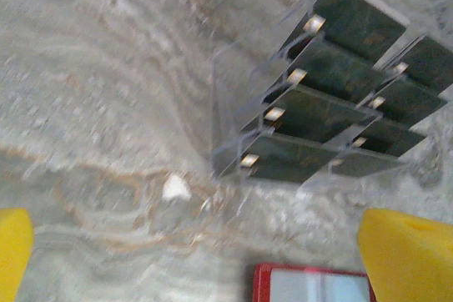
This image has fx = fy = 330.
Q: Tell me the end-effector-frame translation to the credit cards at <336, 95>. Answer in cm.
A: right 10.3 centimetres; down 2.5 centimetres; forward 14.9 centimetres
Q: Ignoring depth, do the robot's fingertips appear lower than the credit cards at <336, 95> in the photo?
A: yes
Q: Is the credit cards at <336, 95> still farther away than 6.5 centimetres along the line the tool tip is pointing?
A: yes
